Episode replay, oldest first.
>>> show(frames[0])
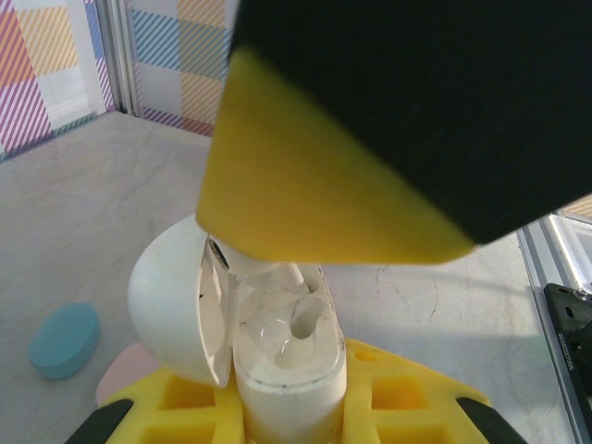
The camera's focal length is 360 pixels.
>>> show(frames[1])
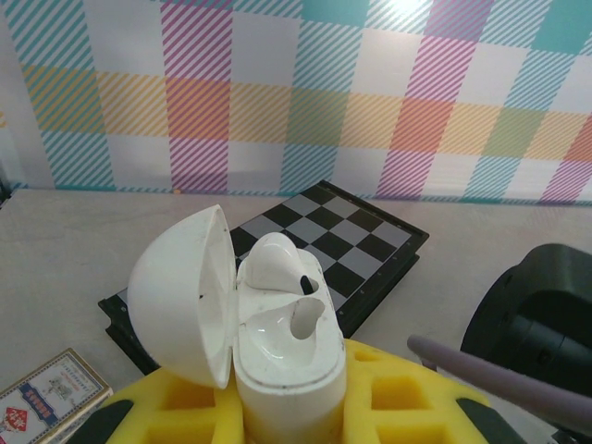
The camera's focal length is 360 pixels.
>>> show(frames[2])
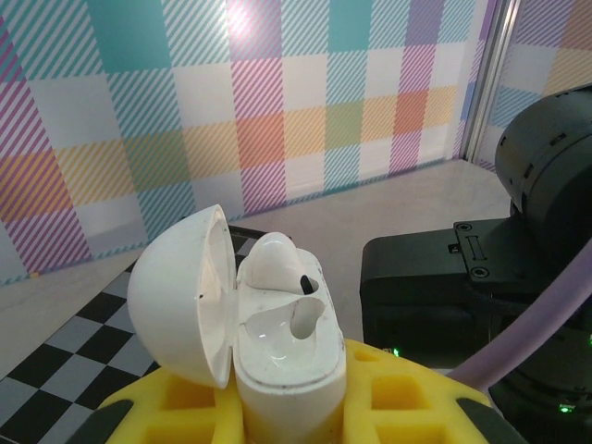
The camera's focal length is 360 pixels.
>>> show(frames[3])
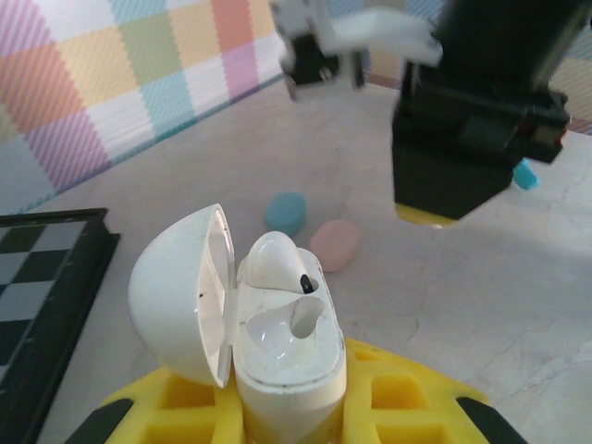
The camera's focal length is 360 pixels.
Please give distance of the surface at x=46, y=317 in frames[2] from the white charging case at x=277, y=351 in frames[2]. 50 cm
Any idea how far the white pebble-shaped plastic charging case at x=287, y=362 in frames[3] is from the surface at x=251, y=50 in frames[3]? 75 cm
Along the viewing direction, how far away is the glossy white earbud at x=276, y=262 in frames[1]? 8 cm
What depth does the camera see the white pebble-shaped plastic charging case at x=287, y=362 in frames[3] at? 6 cm
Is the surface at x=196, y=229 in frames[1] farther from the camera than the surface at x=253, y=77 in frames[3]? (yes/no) No
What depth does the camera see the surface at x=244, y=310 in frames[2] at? 7 cm
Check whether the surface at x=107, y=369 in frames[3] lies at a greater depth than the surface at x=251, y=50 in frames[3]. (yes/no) No
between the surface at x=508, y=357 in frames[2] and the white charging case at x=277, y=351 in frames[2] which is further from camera The surface at x=508, y=357 in frames[2]
